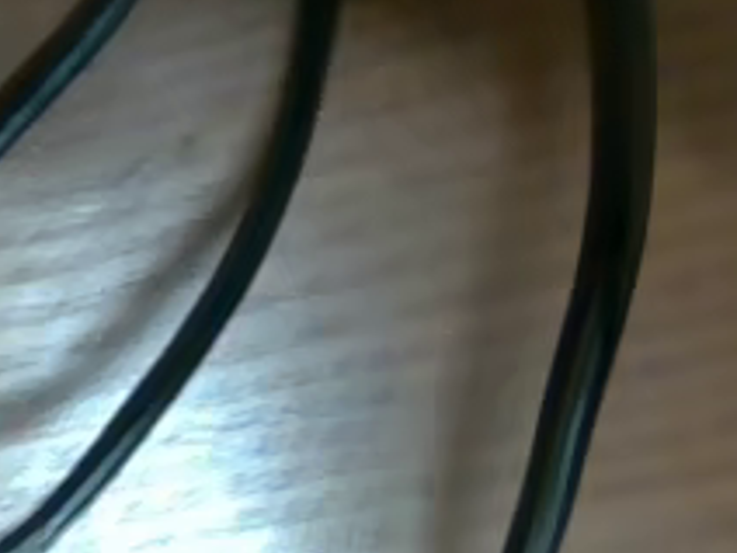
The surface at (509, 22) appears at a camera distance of 13.7 cm.
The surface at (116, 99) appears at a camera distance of 13.6 cm.
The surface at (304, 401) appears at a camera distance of 15.2 cm.
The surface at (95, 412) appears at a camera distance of 15.0 cm.
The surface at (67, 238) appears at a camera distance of 14.1 cm.
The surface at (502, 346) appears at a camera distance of 15.2 cm.
